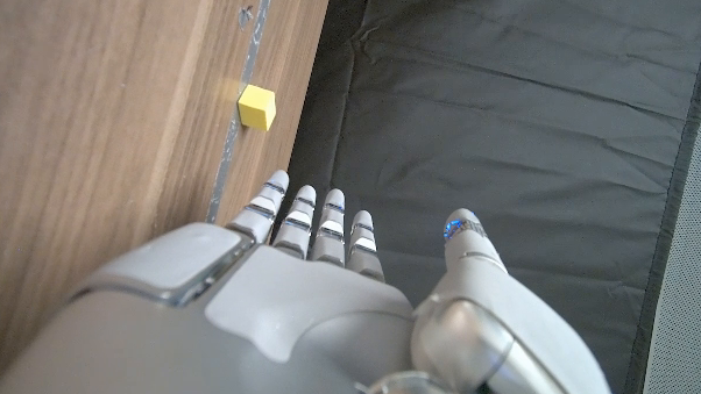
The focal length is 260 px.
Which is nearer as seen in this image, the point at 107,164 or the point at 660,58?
the point at 107,164

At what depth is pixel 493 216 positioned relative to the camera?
52.8cm

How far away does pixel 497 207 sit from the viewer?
529 millimetres

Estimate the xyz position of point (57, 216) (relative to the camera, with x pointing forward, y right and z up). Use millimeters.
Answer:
(107, -119, -8)

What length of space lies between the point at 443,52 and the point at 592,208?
445mm

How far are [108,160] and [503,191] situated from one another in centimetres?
59.3

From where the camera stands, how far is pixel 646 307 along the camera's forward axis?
560mm

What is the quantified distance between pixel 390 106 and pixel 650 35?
1.955ft

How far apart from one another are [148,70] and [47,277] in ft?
0.318

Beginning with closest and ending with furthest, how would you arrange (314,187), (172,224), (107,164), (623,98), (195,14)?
(107,164)
(195,14)
(172,224)
(314,187)
(623,98)

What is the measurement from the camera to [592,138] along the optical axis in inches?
21.65

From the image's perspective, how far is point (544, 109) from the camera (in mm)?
544

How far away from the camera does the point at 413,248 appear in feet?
1.685

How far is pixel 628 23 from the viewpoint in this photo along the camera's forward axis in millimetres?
562

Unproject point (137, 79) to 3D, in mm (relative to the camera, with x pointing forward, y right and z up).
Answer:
(130, -104, 53)

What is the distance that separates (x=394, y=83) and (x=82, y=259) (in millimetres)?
527

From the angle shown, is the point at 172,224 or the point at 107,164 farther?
the point at 172,224

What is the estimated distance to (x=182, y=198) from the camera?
0.188 meters

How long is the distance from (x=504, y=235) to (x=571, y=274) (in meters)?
0.173

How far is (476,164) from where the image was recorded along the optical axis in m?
0.529

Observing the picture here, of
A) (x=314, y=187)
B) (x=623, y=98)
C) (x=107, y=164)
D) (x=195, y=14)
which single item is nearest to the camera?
(x=107, y=164)

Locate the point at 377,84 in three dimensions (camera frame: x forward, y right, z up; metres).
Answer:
(0.536, 0.057, 0.214)
